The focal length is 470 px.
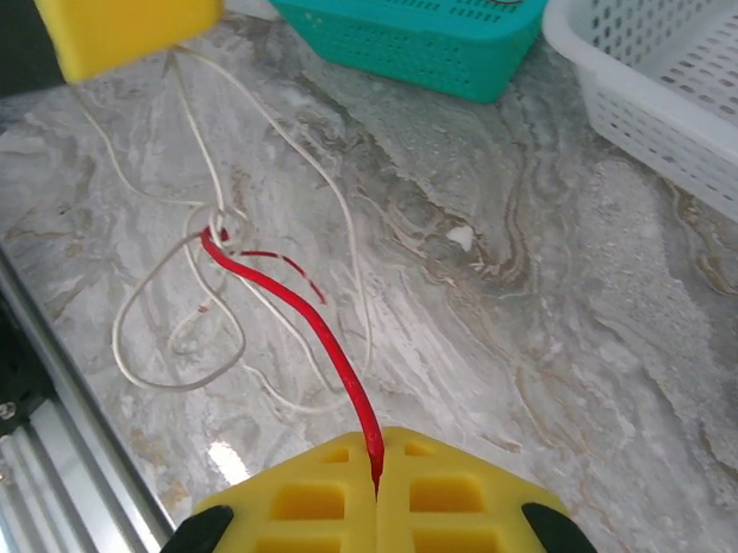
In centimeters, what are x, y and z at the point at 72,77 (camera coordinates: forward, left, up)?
(10.7, 6.9, 4.6)

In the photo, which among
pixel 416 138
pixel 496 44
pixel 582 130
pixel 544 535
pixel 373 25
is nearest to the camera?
pixel 544 535

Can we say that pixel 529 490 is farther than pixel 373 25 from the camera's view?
No

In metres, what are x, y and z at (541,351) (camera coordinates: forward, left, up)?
(0.303, -0.113, -0.049)

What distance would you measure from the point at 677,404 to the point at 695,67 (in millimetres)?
255

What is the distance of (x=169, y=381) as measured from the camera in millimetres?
365

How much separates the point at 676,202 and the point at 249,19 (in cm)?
46.7

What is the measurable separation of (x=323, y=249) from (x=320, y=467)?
12.13 inches

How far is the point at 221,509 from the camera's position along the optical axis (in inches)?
2.49

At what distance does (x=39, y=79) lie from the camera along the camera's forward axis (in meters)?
0.109

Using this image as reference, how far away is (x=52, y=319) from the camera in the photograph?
16.59 inches

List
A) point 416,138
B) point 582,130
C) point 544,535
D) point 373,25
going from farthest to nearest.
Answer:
point 416,138 > point 582,130 > point 373,25 > point 544,535

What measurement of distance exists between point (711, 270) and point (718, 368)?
6.4cm

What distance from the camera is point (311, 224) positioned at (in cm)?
38.9

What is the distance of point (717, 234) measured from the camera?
0.996 ft

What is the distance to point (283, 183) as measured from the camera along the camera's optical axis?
0.414 metres

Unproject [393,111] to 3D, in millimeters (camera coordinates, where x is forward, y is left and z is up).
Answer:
(415, -22, 148)

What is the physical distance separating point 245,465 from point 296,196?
0.219m

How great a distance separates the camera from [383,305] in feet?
1.130

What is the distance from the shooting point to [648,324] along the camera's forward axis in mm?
293

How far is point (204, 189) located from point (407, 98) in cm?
20.6

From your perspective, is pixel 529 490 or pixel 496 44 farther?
pixel 496 44

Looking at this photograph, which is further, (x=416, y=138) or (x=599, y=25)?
(x=416, y=138)
